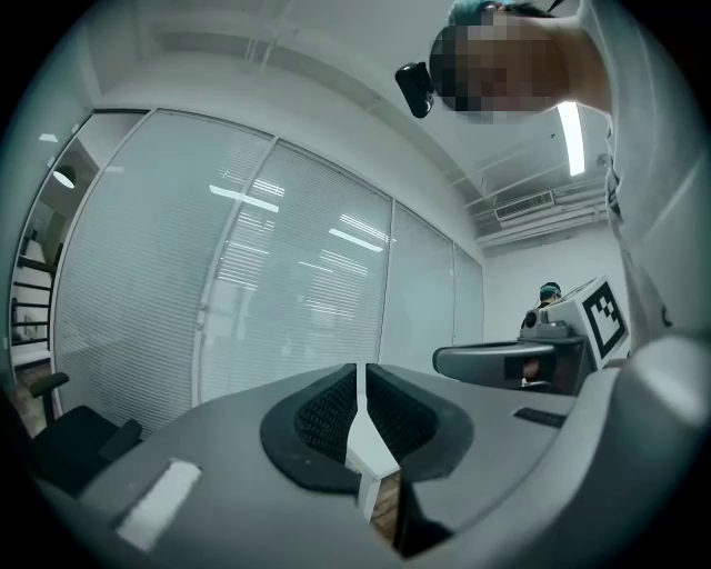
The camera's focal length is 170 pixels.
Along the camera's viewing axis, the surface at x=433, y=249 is 1.73 m out.
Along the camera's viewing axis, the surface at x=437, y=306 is 1.64 m out.
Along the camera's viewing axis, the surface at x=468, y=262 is 2.24 m out.
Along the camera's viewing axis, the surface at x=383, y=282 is 1.27 m out.
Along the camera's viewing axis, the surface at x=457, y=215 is 2.27 m out.
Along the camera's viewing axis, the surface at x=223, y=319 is 0.69 m out.
